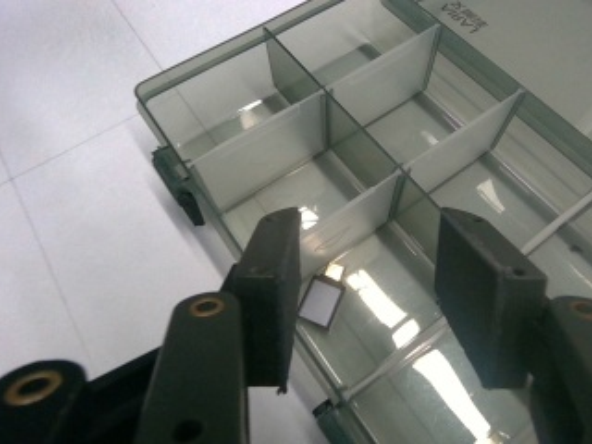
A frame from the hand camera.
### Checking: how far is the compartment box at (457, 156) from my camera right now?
Depth: 16.6 cm.

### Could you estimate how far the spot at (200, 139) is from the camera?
The camera is 20.9 cm from the spot at (200, 139).

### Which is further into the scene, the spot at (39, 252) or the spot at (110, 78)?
I'd go with the spot at (110, 78).

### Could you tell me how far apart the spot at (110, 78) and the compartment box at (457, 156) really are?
Close to 19.4 cm.

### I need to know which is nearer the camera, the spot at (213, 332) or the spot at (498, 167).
The spot at (213, 332), I think.

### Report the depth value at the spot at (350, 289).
About 16.8 cm.

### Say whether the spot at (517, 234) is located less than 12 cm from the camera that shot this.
no

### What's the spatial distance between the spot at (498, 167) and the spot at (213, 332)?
16.9 cm

